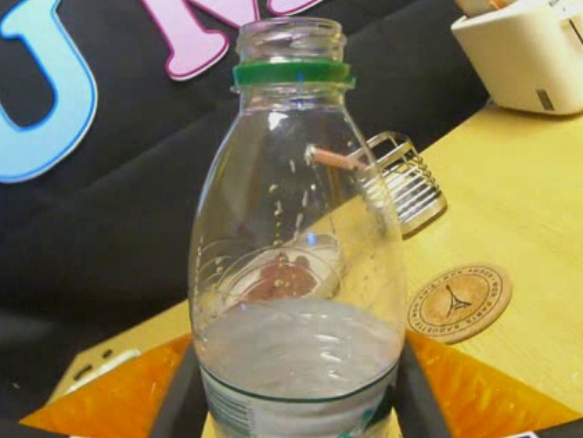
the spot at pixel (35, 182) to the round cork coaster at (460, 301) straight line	66.1 centimeters
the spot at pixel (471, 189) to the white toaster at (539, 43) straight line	21.2 centimeters
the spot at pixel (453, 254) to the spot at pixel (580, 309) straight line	16.1 centimeters
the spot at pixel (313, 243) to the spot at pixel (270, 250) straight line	1.0 centimeters
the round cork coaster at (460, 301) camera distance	34.9 centimeters
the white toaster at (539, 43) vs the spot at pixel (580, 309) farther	The white toaster at (539, 43)
